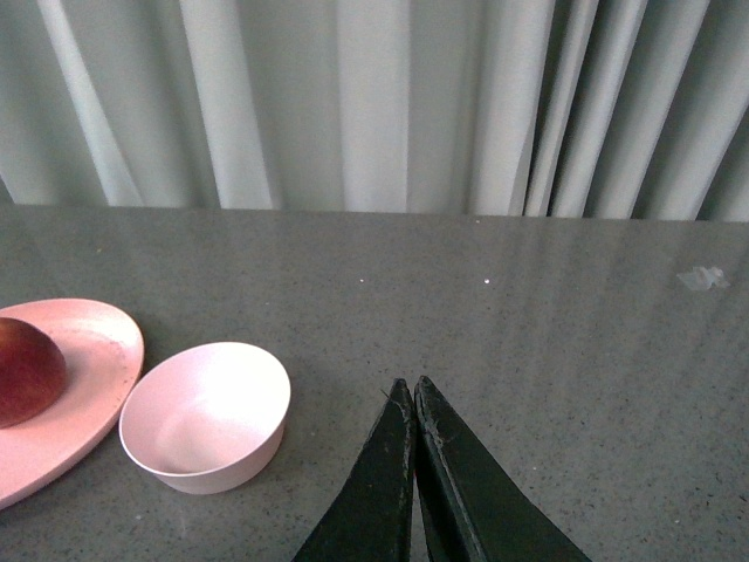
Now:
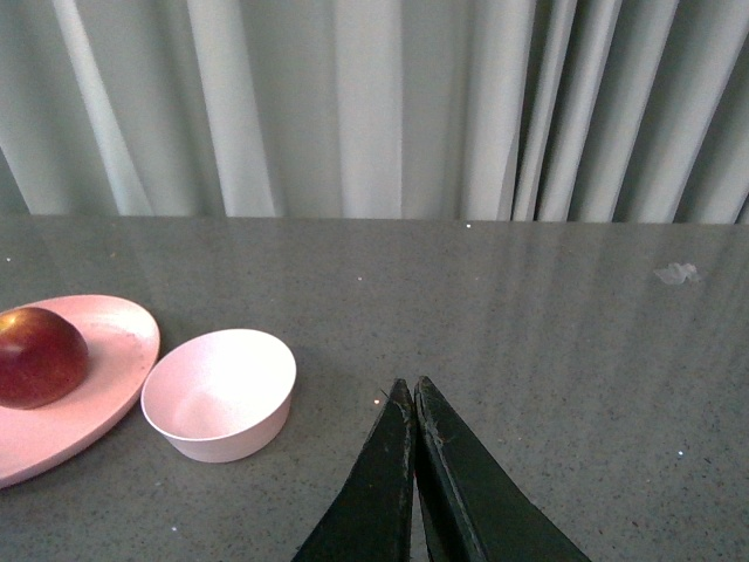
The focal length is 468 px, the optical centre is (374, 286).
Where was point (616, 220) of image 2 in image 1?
[635, 217]
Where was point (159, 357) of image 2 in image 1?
[142, 373]
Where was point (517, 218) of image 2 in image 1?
[530, 213]
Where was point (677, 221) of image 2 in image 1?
[700, 219]
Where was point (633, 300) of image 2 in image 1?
[655, 308]
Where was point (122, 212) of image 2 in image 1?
[110, 202]
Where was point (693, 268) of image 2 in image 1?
[720, 273]
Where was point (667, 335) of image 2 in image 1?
[693, 349]
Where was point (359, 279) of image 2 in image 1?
[361, 281]
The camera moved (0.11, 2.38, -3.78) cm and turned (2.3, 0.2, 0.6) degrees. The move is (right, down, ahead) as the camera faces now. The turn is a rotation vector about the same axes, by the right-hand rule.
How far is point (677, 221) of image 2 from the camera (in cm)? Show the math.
Same point in image 1: (700, 219)
Lens distortion: small
With the camera's turn undone = (700, 219) rotated by (-2.3, -0.2, -0.6) degrees = (695, 235)
Parallax in x = 695 - 677 = 18 px
Pixels from centre = 695 - 374 = 321 px
Depth = (focal length × move right - pixels from centre × move ahead) / parallax = (468 × 0.11 - 321 × (-3.78)) / 18 = (51.48 - (-1213.38)) / 18 = 1264.86 / 18 = 70.3 cm
